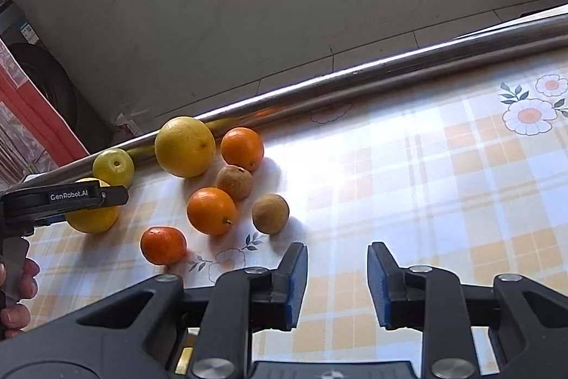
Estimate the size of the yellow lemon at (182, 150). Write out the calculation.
Real span ≈ 5.3 cm
Endpoints: (170, 173), (199, 120)
Apparent span = √((199 - 170)² + (173 - 120)²) = 60 px
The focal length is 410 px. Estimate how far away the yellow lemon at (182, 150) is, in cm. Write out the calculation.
Distance = focal length · real span / apparent span = 410 · 5.3 / 60 = 36.2 cm
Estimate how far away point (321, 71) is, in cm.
138.7
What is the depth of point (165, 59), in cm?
146.2
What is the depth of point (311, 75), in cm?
140.3
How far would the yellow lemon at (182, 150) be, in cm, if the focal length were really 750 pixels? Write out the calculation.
Distance = focal length · real span / apparent span = 750 · 5.3 / 60 = 66.2 cm
